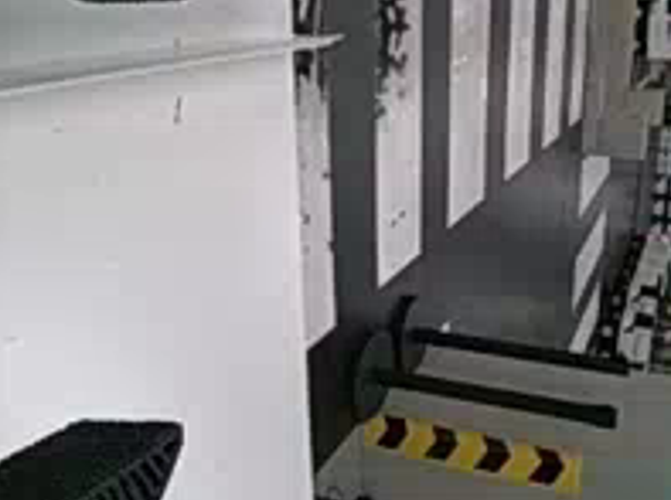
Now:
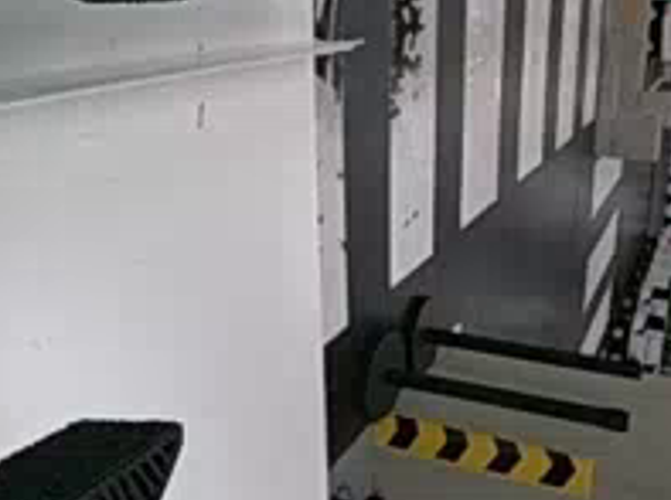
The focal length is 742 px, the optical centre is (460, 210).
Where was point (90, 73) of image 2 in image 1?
[65, 66]
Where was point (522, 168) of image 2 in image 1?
[509, 167]
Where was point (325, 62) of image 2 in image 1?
[309, 60]
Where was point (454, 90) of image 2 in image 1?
[440, 89]
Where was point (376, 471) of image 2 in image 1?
[365, 470]
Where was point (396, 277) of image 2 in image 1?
[384, 276]
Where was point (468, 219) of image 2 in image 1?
[455, 218]
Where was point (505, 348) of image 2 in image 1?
[494, 347]
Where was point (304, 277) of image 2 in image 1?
[287, 273]
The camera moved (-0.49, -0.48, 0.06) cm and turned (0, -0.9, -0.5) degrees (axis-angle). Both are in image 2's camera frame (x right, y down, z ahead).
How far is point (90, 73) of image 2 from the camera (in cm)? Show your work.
Match in image 1: (65, 66)
Lens distortion: small
Corrected for the turn = (65, 66) rotated by (0, 0.9, 0.5) degrees = (81, 64)
Disparity in x = 81 - 90 = -9 px, too small to triangulate
Depth ≈ 37.6 cm
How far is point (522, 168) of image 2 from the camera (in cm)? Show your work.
Match in image 1: (509, 167)
Lens distortion: small
Corrected for the turn = (509, 167) rotated by (0, 0.9, 0.5) degrees = (521, 167)
Disparity in x = 521 - 522 = -1 px, too small to triangulate
Depth ≈ 430.3 cm
